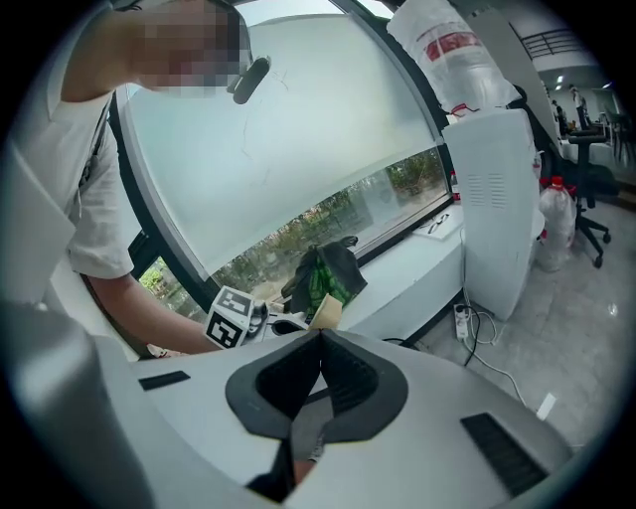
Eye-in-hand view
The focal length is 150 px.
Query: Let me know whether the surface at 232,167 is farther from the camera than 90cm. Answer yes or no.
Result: no
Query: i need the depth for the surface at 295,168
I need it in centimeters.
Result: ~63.2cm
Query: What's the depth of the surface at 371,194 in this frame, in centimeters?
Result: ~81.1cm
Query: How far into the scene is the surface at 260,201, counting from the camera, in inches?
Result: ~25.2in
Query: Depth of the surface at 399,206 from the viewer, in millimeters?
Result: ~876mm
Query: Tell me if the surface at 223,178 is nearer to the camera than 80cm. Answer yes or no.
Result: yes
